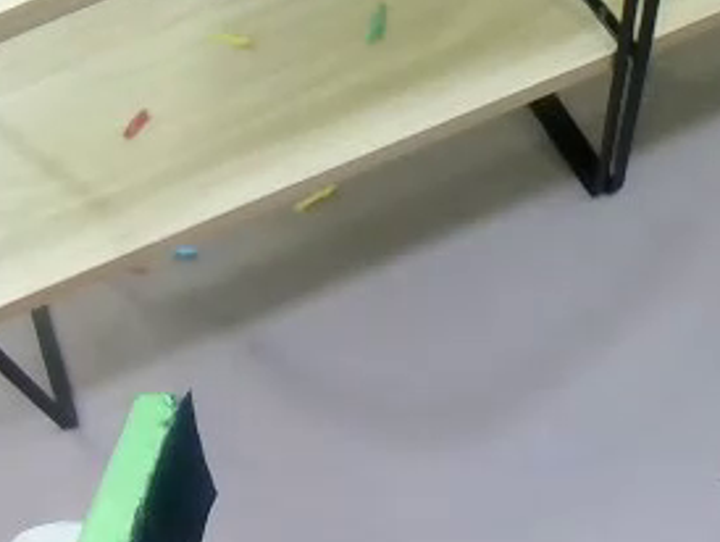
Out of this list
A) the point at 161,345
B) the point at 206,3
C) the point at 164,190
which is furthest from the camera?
the point at 161,345

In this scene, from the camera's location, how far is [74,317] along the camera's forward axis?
0.668 metres

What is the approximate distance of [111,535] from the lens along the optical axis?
11.1cm

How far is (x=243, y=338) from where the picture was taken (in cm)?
64.6

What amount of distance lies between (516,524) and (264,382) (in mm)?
188

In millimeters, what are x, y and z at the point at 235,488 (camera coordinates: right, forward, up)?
(-81, 599, -139)

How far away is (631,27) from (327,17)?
0.597 feet

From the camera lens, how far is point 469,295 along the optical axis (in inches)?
25.23

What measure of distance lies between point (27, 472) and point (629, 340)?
1.356 ft

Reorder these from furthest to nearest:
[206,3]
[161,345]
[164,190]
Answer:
[161,345], [206,3], [164,190]

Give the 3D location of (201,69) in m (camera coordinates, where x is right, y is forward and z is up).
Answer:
(-0.096, 0.553, 0.117)

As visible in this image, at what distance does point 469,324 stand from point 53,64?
0.318 metres

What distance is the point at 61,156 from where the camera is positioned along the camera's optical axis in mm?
534

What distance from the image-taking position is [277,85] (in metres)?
0.539

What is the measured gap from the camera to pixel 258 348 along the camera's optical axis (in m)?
0.641

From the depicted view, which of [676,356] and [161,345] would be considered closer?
[676,356]

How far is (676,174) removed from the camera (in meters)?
0.663

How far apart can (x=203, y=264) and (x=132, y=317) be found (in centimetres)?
6.3

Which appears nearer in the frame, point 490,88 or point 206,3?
point 490,88

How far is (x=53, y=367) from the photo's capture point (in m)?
0.650

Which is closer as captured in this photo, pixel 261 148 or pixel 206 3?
pixel 261 148

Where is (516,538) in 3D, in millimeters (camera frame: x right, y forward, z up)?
(93, 566, -165)

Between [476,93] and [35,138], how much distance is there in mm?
261
